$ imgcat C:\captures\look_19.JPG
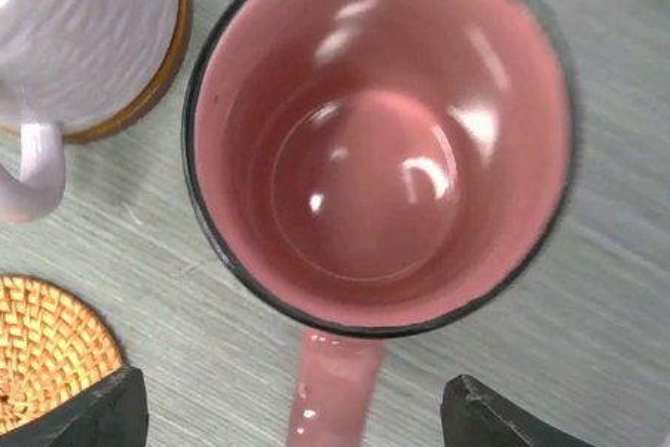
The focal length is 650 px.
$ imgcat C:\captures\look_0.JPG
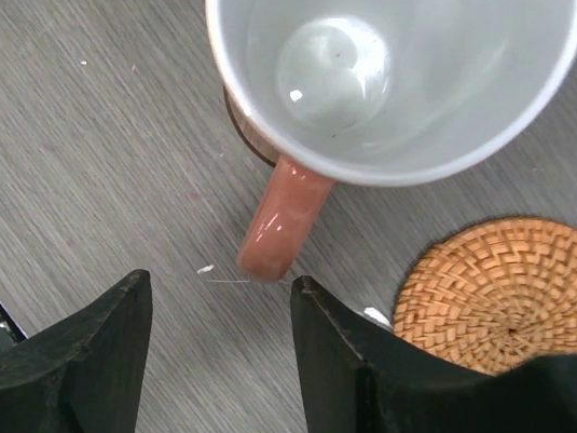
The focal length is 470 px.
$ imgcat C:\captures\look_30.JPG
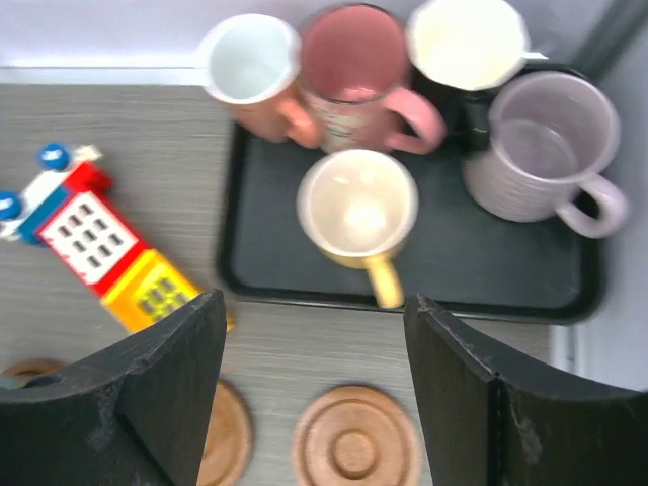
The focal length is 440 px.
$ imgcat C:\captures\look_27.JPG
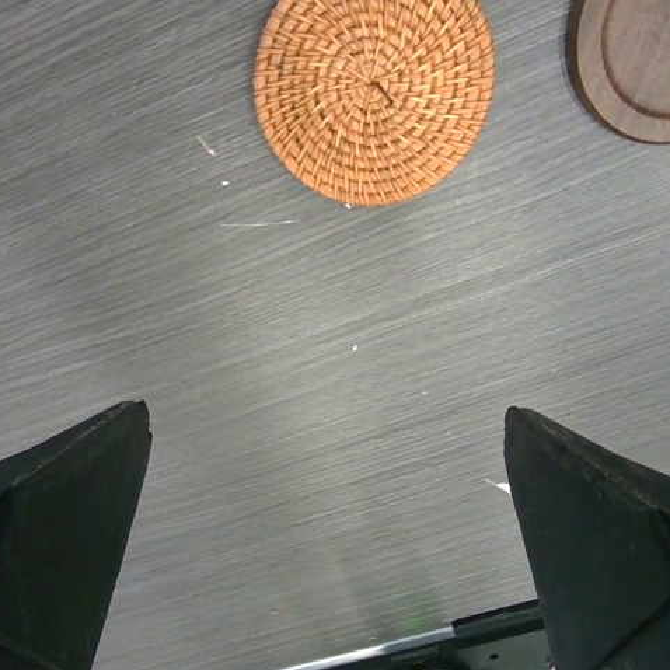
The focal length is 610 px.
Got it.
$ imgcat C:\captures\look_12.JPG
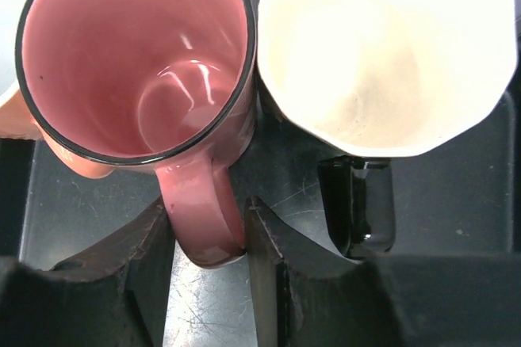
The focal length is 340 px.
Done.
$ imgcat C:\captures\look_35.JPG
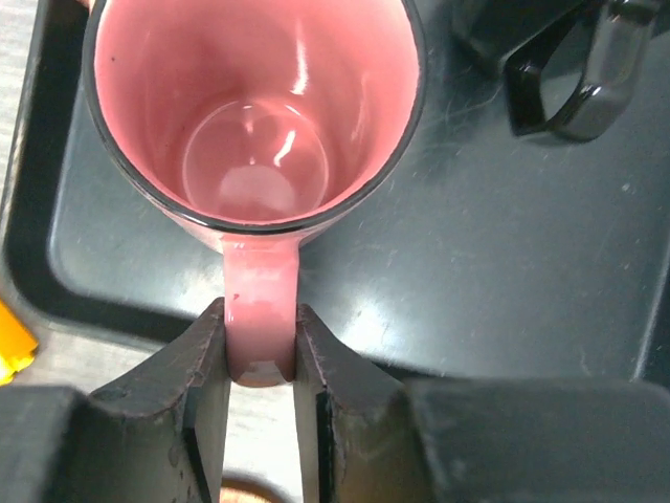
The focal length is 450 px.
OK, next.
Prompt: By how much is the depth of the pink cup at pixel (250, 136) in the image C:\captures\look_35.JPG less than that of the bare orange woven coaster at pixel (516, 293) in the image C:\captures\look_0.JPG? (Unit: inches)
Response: 2.3 in

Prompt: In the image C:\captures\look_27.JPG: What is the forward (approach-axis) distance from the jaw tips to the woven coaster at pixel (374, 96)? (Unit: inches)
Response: Roughly 6.1 in

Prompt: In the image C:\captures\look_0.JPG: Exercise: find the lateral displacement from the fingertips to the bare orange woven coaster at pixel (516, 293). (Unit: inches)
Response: Right: 5.2 in

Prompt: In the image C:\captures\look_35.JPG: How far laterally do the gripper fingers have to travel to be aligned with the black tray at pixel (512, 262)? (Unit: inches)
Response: Right: 5.0 in

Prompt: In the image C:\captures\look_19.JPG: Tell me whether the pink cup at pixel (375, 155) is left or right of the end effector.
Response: Right

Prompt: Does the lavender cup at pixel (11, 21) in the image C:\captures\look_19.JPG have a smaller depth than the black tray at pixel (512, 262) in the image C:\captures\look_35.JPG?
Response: Yes

